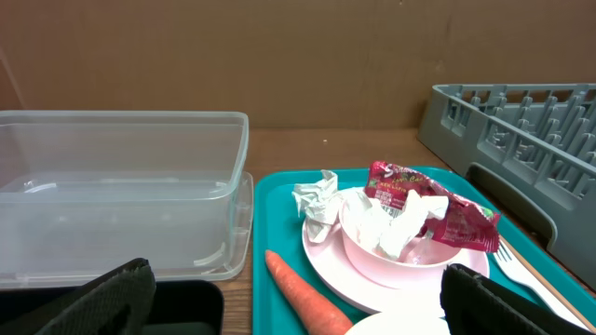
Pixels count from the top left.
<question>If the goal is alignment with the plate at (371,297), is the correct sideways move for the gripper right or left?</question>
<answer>right</answer>
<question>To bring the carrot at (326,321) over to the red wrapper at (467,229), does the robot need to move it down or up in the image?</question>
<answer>up</answer>
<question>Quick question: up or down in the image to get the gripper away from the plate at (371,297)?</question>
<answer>up</answer>
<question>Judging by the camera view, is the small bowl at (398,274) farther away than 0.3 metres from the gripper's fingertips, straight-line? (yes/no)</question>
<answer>no</answer>
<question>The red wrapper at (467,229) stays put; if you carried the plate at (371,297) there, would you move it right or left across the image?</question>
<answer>right</answer>
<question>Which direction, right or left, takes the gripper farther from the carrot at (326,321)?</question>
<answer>left</answer>
